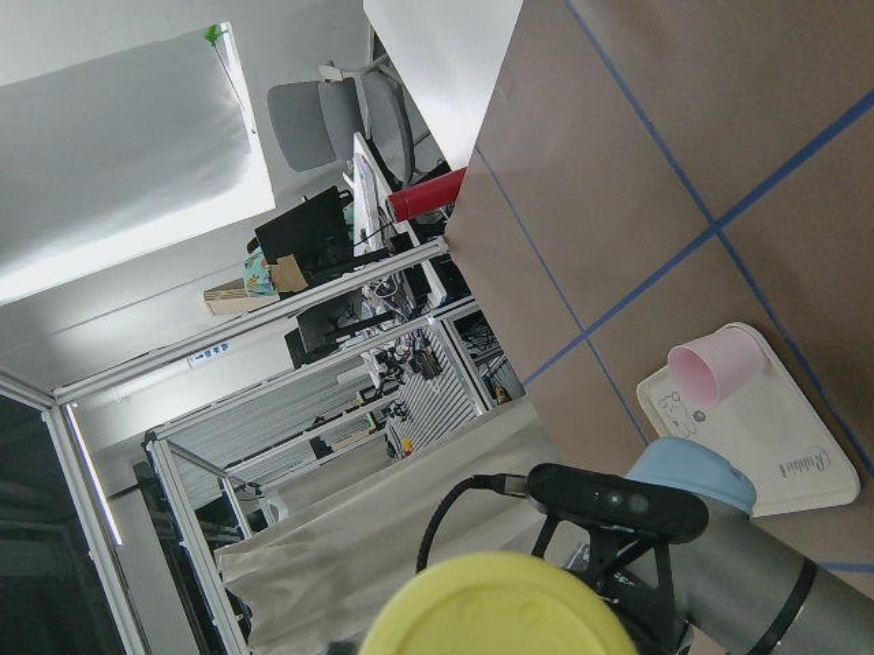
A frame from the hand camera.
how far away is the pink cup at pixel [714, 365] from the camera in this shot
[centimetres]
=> Its depth is about 66.0 cm.
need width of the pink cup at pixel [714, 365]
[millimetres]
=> That'd be about 64 mm.
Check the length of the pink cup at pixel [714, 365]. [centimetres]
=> Looks like 9.8 cm.
